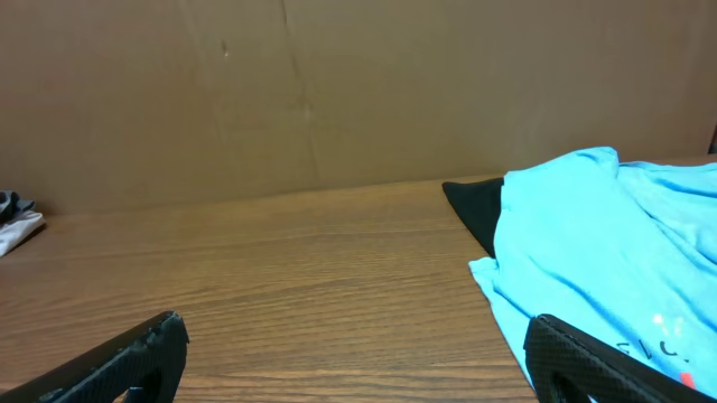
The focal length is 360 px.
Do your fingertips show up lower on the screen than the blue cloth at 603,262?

Yes.

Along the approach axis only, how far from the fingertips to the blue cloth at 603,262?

230 mm.

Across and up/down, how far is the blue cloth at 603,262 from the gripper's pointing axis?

245 mm to the right, 134 mm down.

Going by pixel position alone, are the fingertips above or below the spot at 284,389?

Above.

